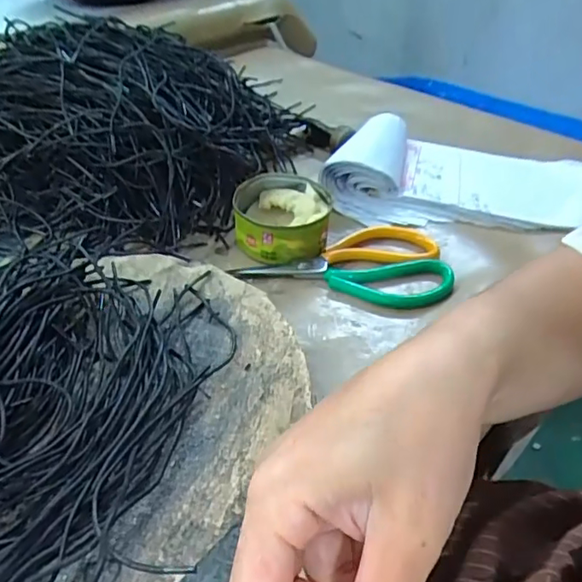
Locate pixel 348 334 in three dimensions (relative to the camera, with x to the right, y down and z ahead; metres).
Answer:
(0.042, 0.032, 0.408)

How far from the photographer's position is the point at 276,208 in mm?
485

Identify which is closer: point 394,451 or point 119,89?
point 394,451

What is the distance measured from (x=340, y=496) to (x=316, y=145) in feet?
1.53

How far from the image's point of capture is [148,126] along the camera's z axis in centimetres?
43.2

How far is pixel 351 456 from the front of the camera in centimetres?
18.0

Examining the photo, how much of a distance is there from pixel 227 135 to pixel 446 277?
213 mm

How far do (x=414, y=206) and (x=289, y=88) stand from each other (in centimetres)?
25.9

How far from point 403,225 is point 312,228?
102mm

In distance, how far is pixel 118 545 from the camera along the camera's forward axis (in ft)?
0.89

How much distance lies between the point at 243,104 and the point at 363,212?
0.15m

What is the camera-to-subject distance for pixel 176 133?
17.34 inches

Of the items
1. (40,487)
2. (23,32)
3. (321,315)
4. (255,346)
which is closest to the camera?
(40,487)

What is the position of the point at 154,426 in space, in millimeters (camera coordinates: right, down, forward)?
(-77, 77, 315)

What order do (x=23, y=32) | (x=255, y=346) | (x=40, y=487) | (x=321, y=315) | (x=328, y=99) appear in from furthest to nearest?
1. (x=328, y=99)
2. (x=23, y=32)
3. (x=321, y=315)
4. (x=255, y=346)
5. (x=40, y=487)

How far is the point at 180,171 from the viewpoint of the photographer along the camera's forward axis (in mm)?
451

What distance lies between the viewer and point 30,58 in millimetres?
457

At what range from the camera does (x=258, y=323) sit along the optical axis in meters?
0.39

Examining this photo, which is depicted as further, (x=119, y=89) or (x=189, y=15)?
(x=189, y=15)

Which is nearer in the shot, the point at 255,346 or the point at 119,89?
the point at 255,346

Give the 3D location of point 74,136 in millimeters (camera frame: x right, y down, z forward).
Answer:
(-169, -121, 435)

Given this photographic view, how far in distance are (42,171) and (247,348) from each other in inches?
9.14

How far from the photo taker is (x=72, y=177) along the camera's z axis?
445 millimetres
